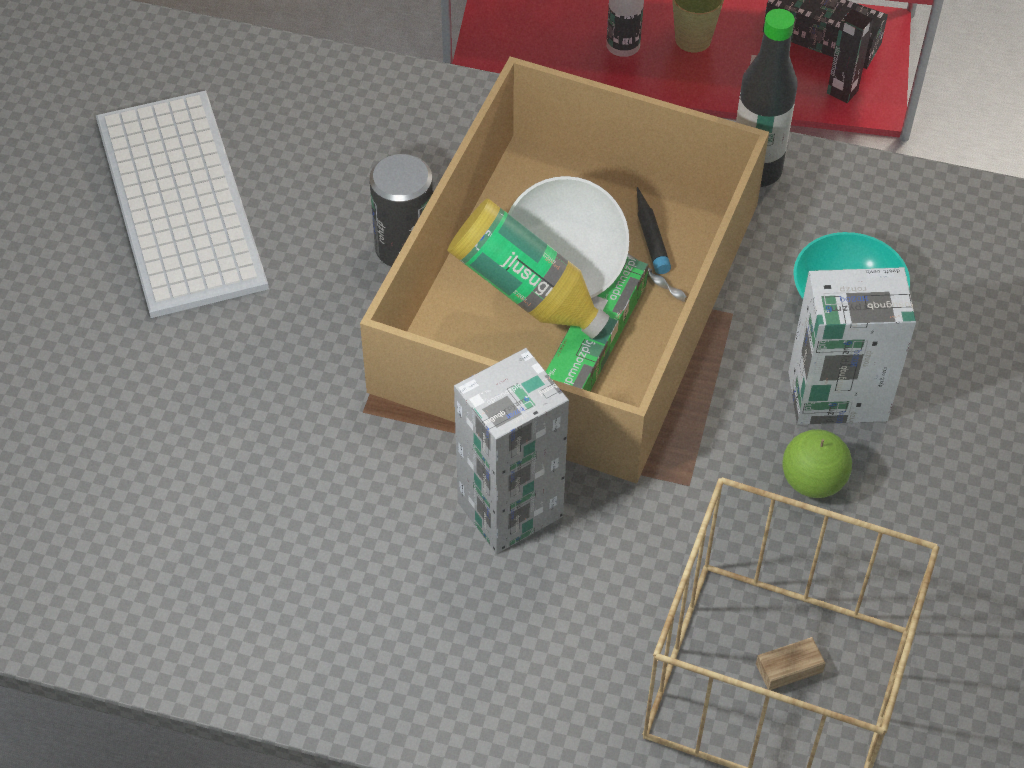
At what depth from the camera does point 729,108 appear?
133.95 inches

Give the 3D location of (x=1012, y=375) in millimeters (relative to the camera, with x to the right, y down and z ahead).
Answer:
(528, -9, 2060)

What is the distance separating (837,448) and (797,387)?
102 millimetres

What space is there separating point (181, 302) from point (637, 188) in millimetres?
521

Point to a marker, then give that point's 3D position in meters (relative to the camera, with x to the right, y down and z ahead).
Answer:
(652, 236), at (0.154, -0.162, 2.141)

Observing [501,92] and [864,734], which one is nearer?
[864,734]

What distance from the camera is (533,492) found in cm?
188.0

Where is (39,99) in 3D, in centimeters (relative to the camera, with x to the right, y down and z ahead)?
(-55.2, -33.2, 228.3)

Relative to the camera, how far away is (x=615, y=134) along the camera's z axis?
2.182 metres

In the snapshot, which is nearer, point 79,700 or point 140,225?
point 79,700

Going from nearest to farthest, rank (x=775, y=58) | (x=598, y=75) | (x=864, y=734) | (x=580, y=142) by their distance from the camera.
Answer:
(x=864, y=734), (x=775, y=58), (x=580, y=142), (x=598, y=75)

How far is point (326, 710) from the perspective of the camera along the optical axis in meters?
1.831

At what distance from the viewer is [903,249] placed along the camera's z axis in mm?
2159

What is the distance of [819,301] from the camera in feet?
6.232

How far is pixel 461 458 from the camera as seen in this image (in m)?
1.883

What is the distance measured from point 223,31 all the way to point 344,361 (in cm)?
51.9

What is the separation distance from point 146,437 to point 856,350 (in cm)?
72.5

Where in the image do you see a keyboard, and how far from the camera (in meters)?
[180,204], 2.173 meters

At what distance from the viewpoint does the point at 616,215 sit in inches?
81.41
